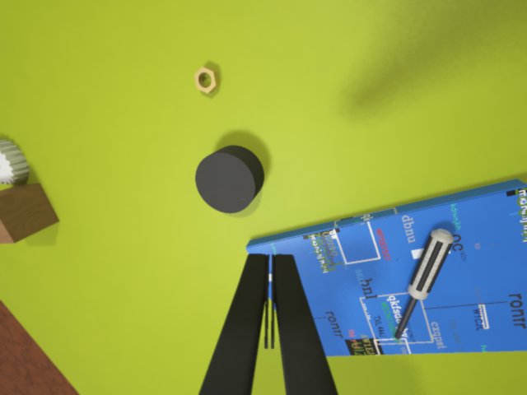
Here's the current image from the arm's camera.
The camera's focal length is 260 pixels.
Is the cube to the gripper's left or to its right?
left
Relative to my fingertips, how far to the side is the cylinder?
left: 3.2 centimeters
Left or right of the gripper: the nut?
left
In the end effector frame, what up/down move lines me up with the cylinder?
up: 0.2 centimeters
